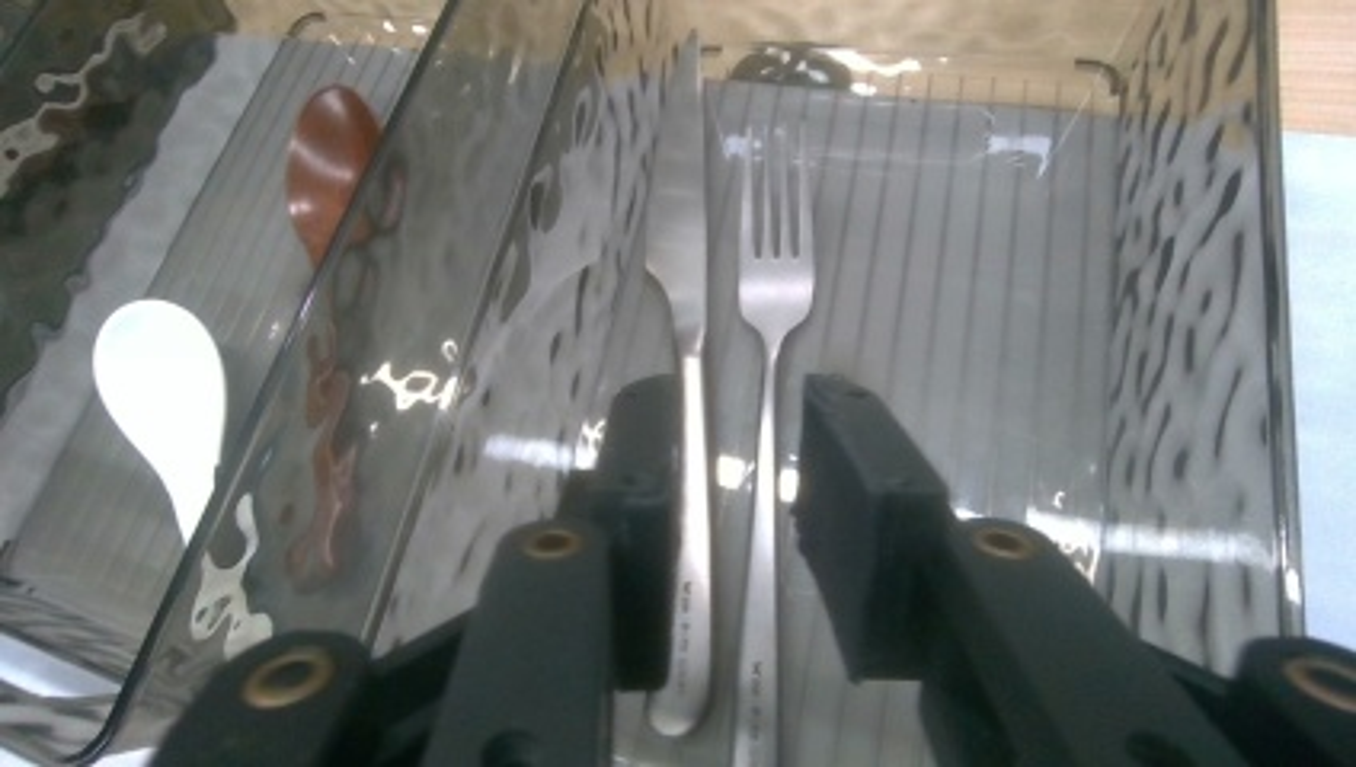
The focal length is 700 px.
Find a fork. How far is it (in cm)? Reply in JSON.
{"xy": [778, 250], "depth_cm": 22.7}
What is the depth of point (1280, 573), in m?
0.111
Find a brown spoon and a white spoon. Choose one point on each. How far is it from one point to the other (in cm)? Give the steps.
Brown spoon: pixel (337, 135), depth ≈ 25.1 cm
White spoon: pixel (158, 359), depth ≈ 23.4 cm
Gap across the image ≈ 9.7 cm
Depth gap = 25.1 − 23.4 = 1.7 cm
Distance = √(gap across the image² + depth gap²) = √(9.7² + 1.7²) = 9.8 cm
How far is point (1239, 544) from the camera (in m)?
0.123
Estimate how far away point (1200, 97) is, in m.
0.166
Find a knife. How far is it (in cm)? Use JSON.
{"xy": [676, 222], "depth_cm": 23.3}
